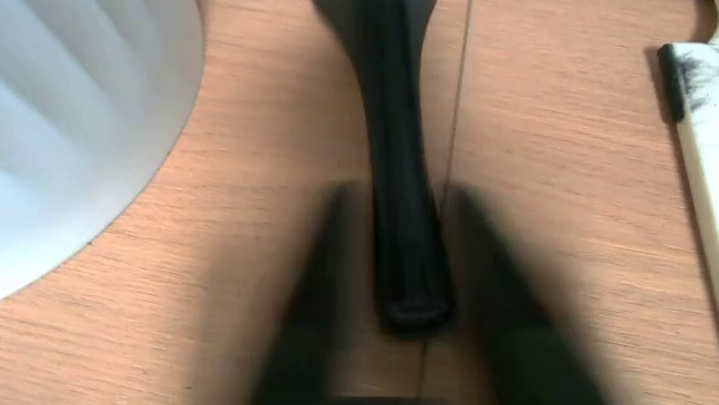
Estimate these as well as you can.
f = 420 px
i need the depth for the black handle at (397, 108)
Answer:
147 millimetres
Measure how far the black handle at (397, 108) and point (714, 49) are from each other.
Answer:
127 millimetres
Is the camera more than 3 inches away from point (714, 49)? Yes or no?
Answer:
yes
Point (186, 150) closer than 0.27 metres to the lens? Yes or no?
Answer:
yes
